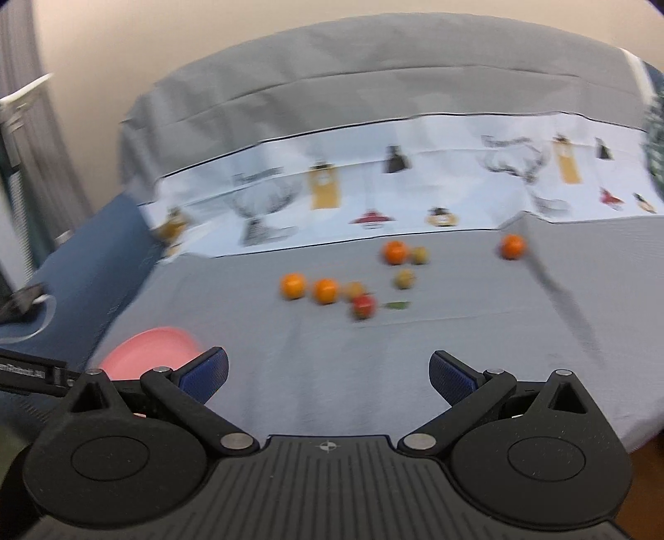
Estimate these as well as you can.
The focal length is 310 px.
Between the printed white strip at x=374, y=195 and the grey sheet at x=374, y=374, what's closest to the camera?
The grey sheet.
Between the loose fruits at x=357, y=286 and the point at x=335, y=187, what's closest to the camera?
The loose fruits at x=357, y=286.
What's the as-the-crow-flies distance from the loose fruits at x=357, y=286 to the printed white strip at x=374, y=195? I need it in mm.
296 mm.
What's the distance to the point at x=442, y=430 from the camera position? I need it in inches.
2.4 in.
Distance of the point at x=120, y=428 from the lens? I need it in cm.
5.2 cm.
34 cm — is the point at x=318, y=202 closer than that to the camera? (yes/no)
No.
